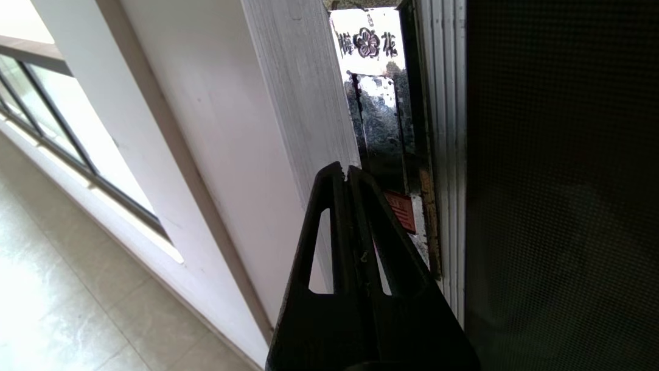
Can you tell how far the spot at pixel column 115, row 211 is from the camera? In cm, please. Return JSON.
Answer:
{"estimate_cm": 182}
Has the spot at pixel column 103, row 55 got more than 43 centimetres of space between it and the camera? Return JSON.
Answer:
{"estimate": true}
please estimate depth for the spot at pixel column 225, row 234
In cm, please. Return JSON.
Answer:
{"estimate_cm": 96}
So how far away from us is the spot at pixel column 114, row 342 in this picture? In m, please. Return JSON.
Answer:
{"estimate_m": 1.84}
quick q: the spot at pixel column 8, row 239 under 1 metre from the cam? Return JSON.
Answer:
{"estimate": false}
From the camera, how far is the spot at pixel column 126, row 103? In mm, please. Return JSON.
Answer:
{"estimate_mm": 804}
